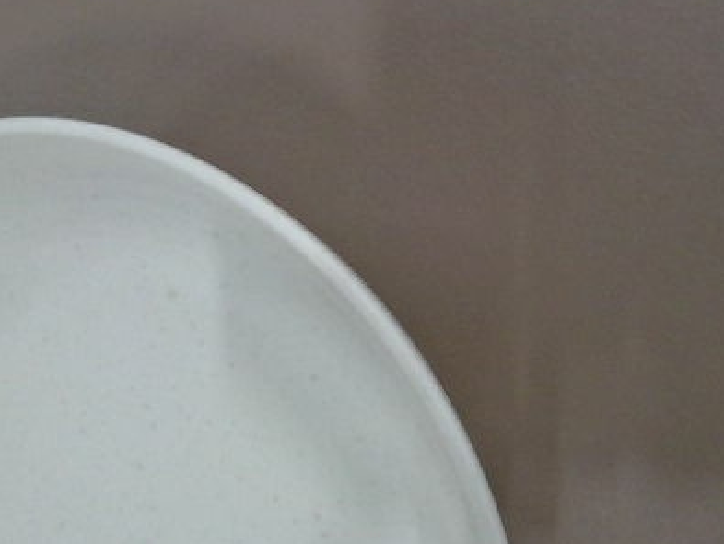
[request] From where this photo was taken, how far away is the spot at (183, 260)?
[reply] 18.6 centimeters.
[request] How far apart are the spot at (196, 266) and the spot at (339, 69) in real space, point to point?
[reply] 5.2 centimeters.
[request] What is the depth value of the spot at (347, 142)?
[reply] 17.8 centimeters.
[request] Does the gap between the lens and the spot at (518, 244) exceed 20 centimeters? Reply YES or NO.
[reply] NO.
